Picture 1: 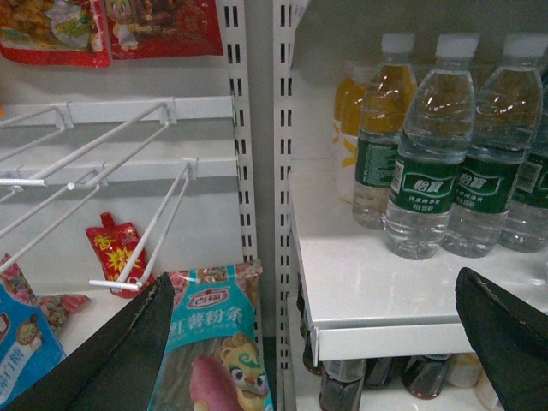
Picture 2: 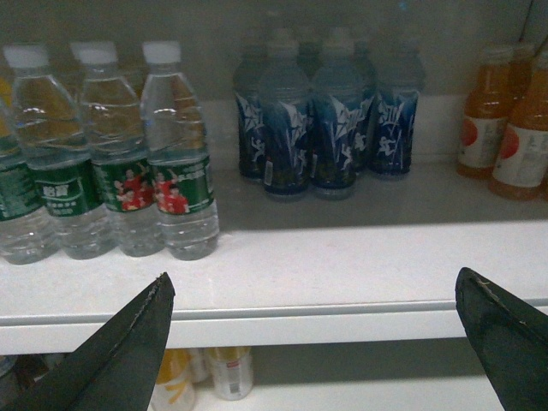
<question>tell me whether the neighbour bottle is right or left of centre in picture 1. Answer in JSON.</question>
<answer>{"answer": "right"}</answer>
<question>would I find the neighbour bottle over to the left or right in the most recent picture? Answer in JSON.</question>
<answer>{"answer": "left"}</answer>
